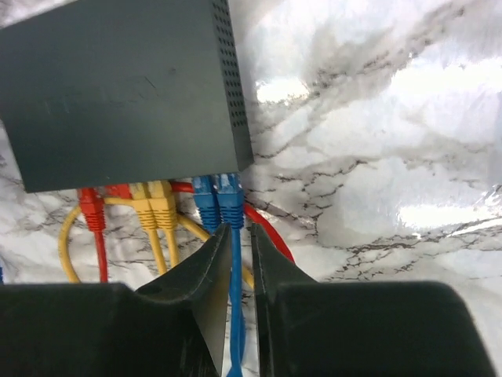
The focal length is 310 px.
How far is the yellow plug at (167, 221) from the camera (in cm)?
20.1
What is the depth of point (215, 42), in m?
0.14
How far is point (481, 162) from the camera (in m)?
0.14
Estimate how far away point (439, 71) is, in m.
0.14
